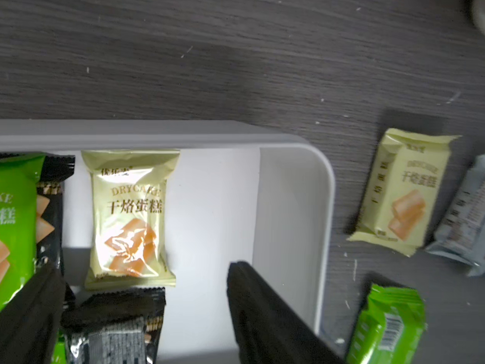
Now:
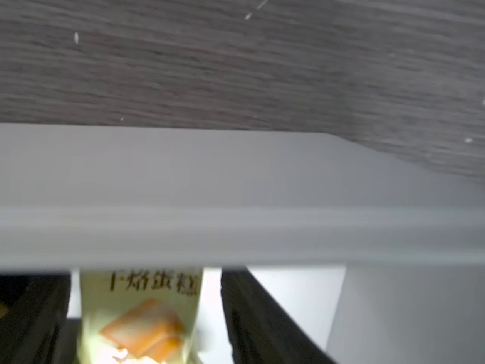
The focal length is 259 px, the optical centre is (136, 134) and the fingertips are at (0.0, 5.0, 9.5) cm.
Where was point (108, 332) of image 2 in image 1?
[110, 242]
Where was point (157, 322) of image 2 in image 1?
[139, 233]
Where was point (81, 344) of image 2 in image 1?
[93, 253]
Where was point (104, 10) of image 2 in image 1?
[103, 55]
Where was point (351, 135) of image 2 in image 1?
[249, 121]
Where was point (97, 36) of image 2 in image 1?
[99, 69]
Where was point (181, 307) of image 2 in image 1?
[153, 222]
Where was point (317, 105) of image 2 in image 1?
[226, 104]
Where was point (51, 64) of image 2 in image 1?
[73, 85]
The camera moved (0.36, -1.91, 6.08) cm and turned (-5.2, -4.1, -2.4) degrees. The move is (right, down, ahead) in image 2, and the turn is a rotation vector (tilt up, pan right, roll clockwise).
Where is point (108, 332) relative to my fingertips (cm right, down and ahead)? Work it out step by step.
Match in image 1: (110, 242)
Lens distortion: small
With the camera's turn undone = (110, 242) rotated by (5.2, 4.1, 2.4) degrees = (125, 214)
Disparity in y = 214 - 332 = -118 px
Pixels from centre = 214 - 134 = 80 px
Depth = (focal length * move down - pixels from centre * move ahead) / disparity = (259 * (-1.91) - 80 * 6.08) / (-118) = (-494.69 - 486.4) / (-118) = -981.09 / (-118) = 8.3 cm
Right of the camera ≈ -0.9 cm
Down from the camera ≈ 6.0 cm
Offset = (right, down, depth) - fingertips = (-0.9, 6.0, 8.3) - (0.0, 5.0, 9.5) = (-0.9, 1.0, -1.2) cm
Would the fingertips close on that exact spot? yes
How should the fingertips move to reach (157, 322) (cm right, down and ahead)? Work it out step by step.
Match in image 1: (139, 233)
Lens distortion: small
With the camera's turn undone = (139, 233) rotated by (5.2, 4.1, 2.4) degrees = (154, 208)
Disparity in y = 208 - 322 = -114 px
Pixels from centre = 208 - 134 = 74 px
Depth = (focal length * move down - pixels from centre * move ahead) / disparity = (259 * (-1.91) - 74 * 6.08) / (-114) = (-494.69 - 449.92) / (-114) = -944.61 / (-114) = 8.3 cm
Right of the camera ≈ 0.7 cm
Down from the camera ≈ 5.7 cm
Offset = (right, down, depth) - fingertips = (0.7, 5.7, 8.3) - (0.0, 5.0, 9.5) = (0.7, 0.7, -1.2) cm
Would the fingertips close on that exact spot? yes
